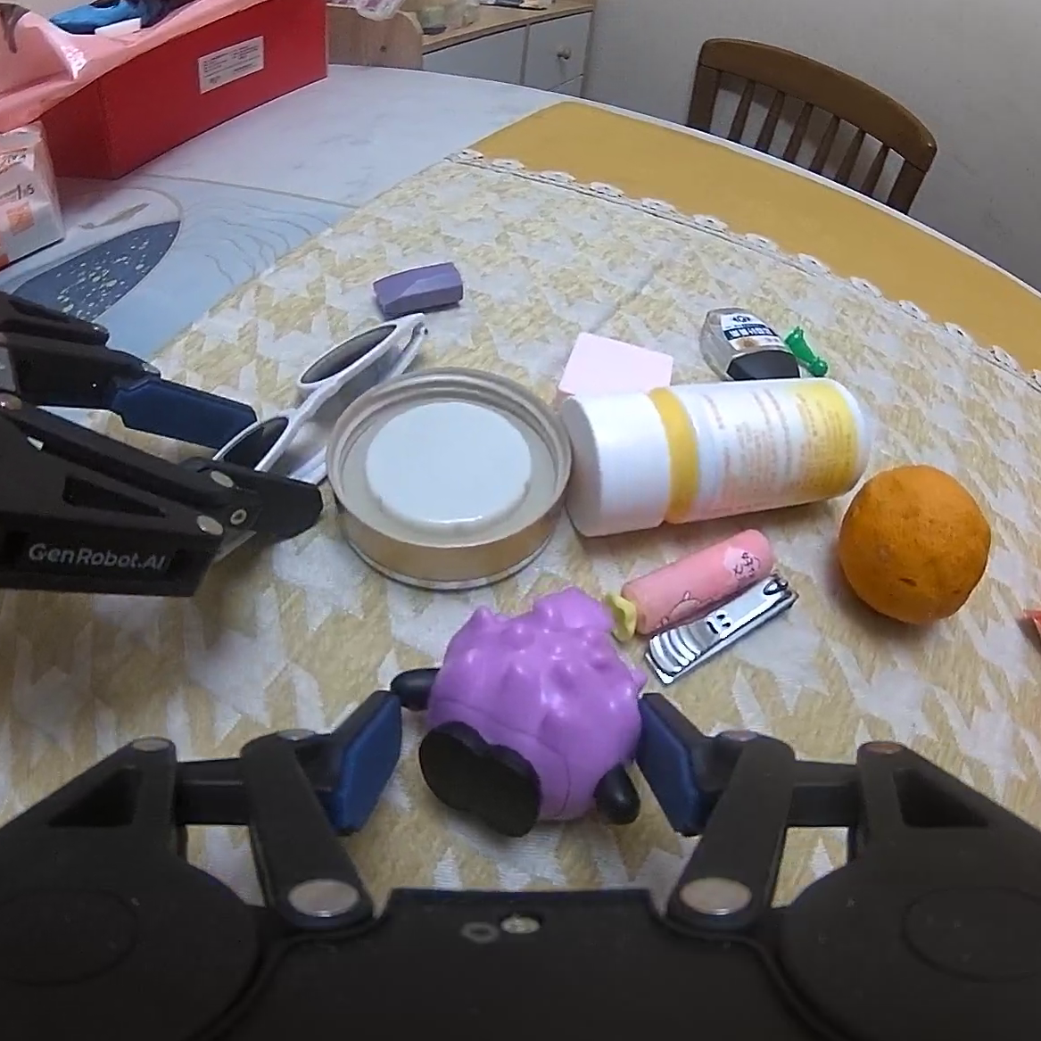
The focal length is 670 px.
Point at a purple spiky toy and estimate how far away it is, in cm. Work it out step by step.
Position in the image: (533, 701)
Endpoints: (422, 743), (637, 697)
Apparent span = √((637 − 422)² + (743 − 697)²) = 220 px
True span ≈ 4.5 cm
Distance = focal length × true span ÷ apparent span = 670 × 4.5 ÷ 220 = 13.7 cm
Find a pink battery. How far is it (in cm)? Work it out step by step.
Position in the image: (687, 589)
Endpoints: (680, 560), (703, 613)
Apparent span = √((703 − 680)² + (613 − 560)²) = 58 px
True span ≈ 1.8 cm
Distance = focal length × true span ÷ apparent span = 670 × 1.8 ÷ 58 = 20.8 cm
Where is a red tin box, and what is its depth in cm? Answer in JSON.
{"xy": [241, 61], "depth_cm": 42.7}
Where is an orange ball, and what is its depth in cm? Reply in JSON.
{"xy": [915, 541], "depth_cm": 18.0}
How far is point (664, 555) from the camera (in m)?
0.22
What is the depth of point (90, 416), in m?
0.23
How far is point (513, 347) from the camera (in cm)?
27.5
